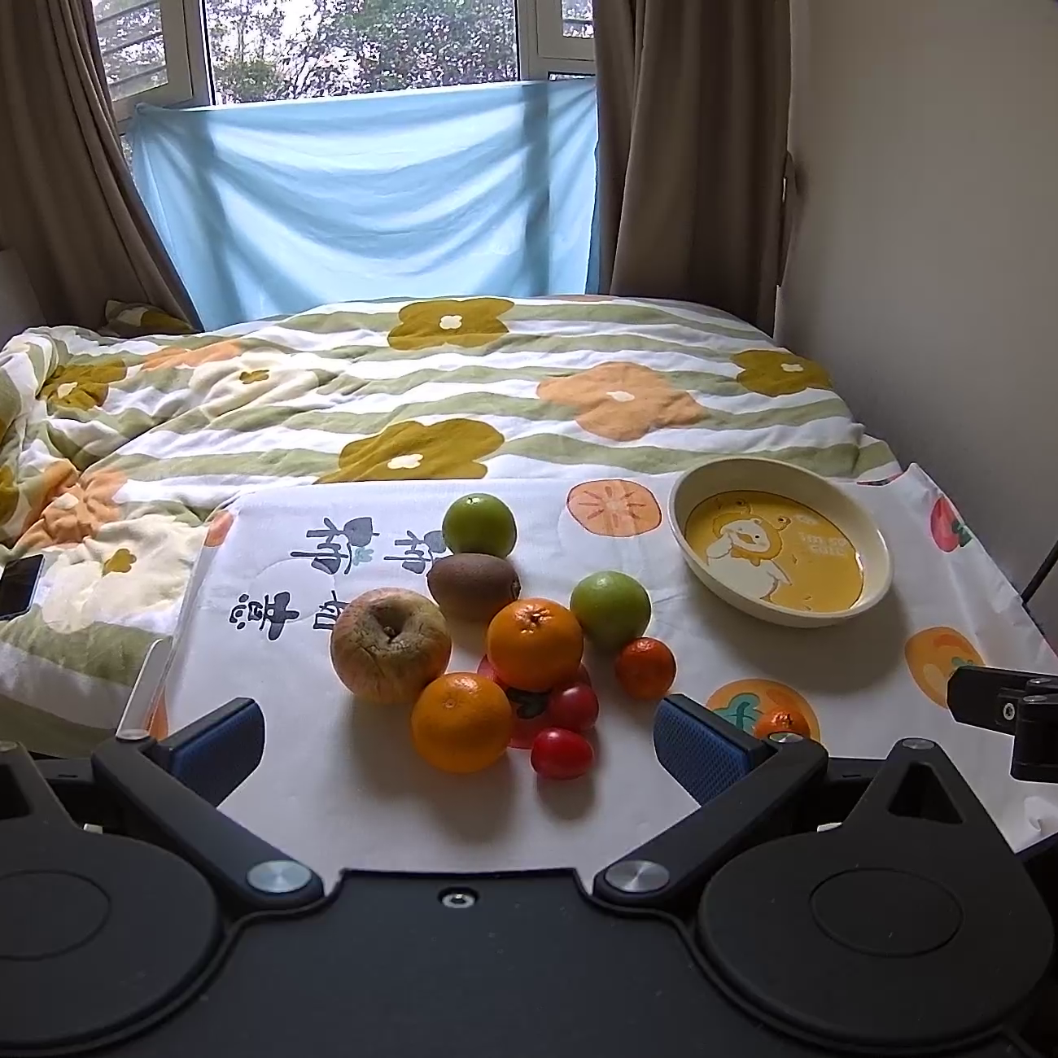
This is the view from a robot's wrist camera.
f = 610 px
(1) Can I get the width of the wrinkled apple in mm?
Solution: 73
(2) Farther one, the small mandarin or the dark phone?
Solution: dark phone
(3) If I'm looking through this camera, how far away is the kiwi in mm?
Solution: 415
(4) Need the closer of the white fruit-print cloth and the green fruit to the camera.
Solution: white fruit-print cloth
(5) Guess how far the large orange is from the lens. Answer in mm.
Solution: 322
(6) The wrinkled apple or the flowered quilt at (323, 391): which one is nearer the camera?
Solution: wrinkled apple
